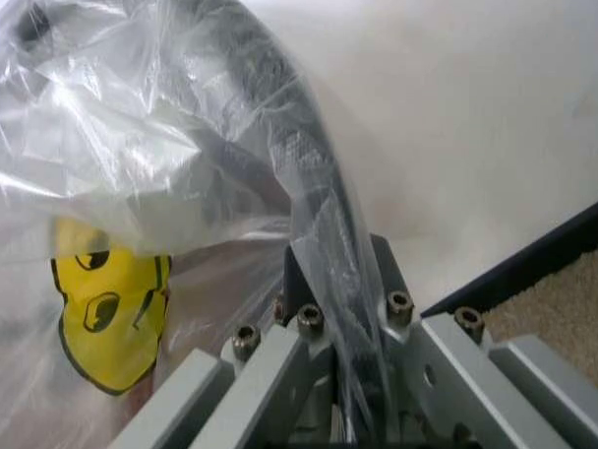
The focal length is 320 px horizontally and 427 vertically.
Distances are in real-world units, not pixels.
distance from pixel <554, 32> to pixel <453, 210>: 174 millimeters
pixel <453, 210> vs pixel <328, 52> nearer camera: pixel <328, 52>
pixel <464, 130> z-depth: 384 millimeters
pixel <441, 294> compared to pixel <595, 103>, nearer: pixel <595, 103>
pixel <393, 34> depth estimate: 351 millimeters
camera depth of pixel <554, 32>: 331 millimeters
